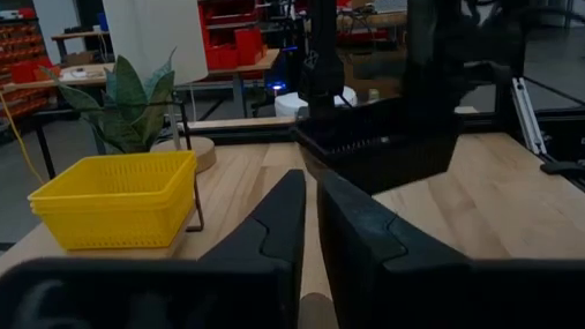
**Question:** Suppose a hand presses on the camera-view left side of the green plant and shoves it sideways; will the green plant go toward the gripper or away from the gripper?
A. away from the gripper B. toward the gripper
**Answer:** B. toward the gripper

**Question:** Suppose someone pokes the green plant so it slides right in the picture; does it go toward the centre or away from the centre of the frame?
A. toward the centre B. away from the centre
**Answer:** A. toward the centre

